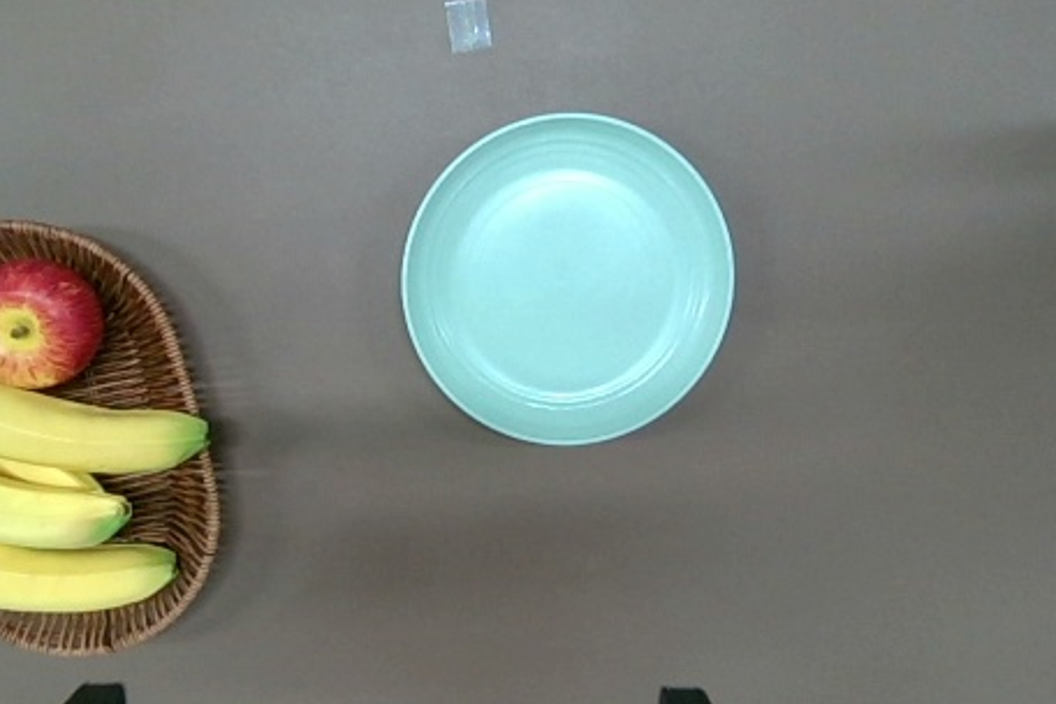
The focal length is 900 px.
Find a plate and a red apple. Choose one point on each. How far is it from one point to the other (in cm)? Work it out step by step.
Plate: at (570, 246), depth: about 55.1 cm
Red apple: at (31, 316), depth: about 50.1 cm
Gap across the image: about 31.2 cm
Depth gap = 55.1 - 50.1 = 5.0 cm
Distance = sqrt(gap across the image^2 + depth gap^2) = sqrt(31.2^2 + 5.0^2) = 31.6 cm
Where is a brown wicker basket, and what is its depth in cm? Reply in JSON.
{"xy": [137, 369], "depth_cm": 56.6}
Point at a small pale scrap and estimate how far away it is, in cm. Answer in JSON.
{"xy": [468, 15], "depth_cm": 53.3}
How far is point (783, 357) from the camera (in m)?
0.562
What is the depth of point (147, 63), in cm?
54.2
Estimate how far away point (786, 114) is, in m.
0.537
